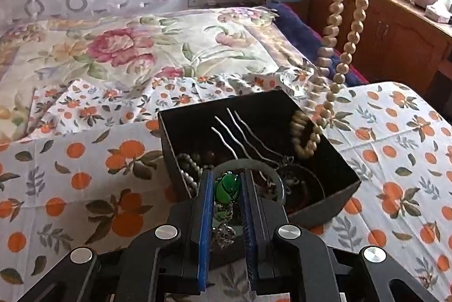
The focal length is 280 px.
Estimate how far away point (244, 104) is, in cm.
26.7
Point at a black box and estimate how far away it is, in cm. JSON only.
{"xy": [186, 131], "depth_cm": 25.2}
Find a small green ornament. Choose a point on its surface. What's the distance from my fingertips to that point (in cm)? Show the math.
Where the fingertips would meet: at (226, 182), depth ~ 13.1 cm
Small green ornament: at (226, 192), depth ~ 12.2 cm
Ahead = object depth - fingertip depth = 12.2 - 13.1 = -0.9 cm
Right of the fingertips ~ 0.0 cm
Down from the fingertips ~ 0.3 cm
Straight-line distance = sqrt(ahead**2 + right**2 + down**2) = sqrt((-0.9)**2 + 0.0**2 + 0.3**2) = 0.9 cm
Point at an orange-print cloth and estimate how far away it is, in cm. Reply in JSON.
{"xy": [428, 200], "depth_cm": 24.1}
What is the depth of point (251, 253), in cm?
7.5
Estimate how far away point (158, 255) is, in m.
0.070
